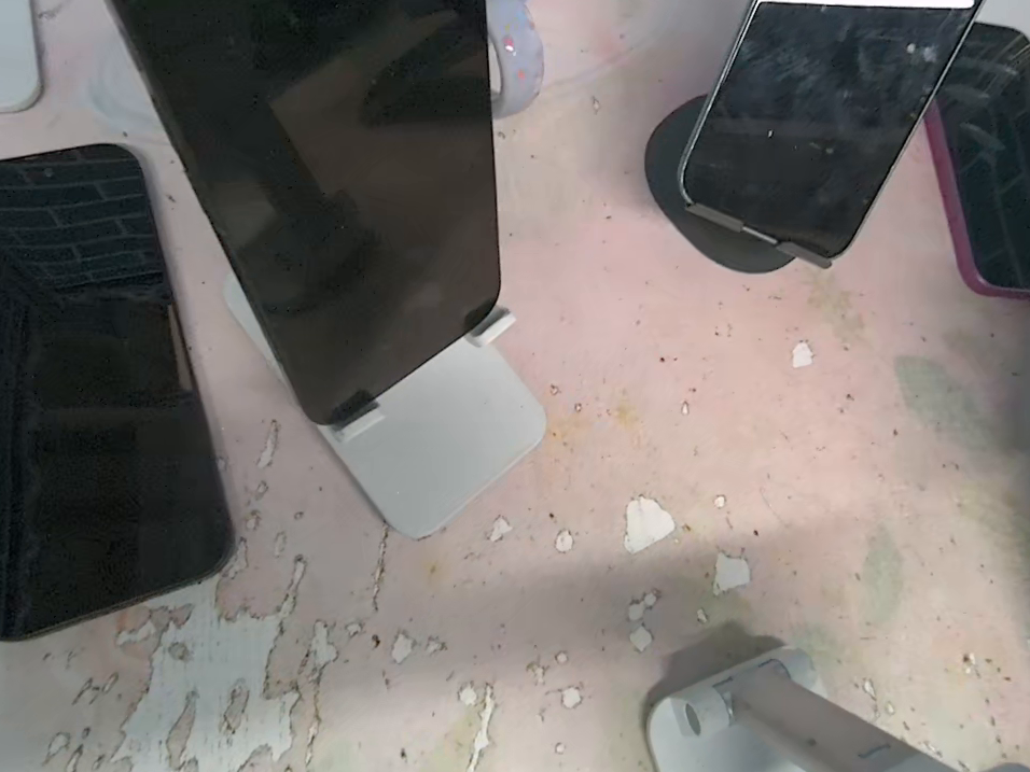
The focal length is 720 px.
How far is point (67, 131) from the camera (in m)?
0.27
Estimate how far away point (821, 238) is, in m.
0.27
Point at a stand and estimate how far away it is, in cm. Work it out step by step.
Location: (450, 427)
Opposite edges: (362, 490), (523, 381)
Apparent span = √((523 − 362)² + (490 − 381)²) = 194 px
Real span ≈ 6.6 cm
Depth = focal length × real span / apparent span = 720 × 6.6 / 194 = 24.5 cm
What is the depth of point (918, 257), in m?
0.34
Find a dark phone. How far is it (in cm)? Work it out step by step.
Location: (92, 521)
Opposite edges: (28, 157), (107, 611)
Apparent span = √((107 − 28)² + (611 − 157)²) = 461 px
Real span ≈ 14.9 cm
Depth = focal length × real span / apparent span = 720 × 14.9 / 461 = 23.3 cm
